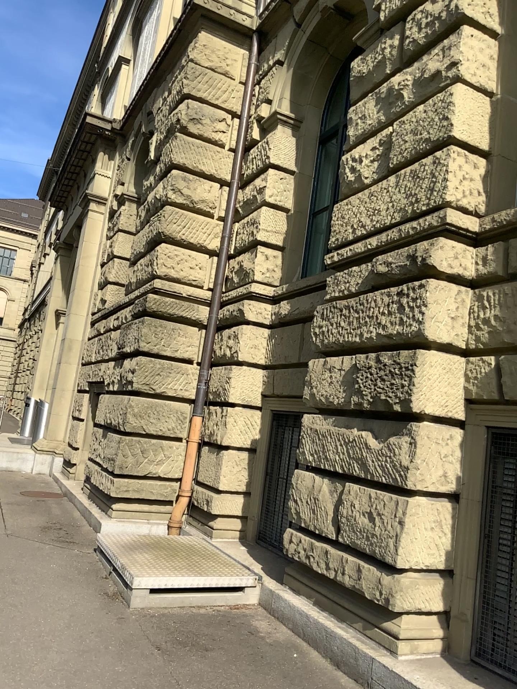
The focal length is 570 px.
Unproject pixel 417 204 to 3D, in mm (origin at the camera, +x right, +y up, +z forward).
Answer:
(1242, 1030, 4461)

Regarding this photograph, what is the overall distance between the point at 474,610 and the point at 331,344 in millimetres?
2254

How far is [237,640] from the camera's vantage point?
4238 mm

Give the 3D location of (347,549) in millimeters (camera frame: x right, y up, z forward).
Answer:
(671, -1583, 4285)

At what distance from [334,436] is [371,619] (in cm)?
135

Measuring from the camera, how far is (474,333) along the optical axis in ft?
13.4

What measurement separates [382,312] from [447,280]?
559 millimetres

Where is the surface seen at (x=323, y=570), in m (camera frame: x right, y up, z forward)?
(0.51, -1.83, 4.49)

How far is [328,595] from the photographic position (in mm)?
4426

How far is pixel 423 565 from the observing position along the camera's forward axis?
150 inches

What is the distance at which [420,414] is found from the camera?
156 inches

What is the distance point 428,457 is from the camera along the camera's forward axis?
3.92 metres

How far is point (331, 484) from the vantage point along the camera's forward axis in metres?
4.61

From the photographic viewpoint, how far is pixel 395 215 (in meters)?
4.68

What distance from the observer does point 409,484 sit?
12.9 ft

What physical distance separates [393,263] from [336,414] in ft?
4.28
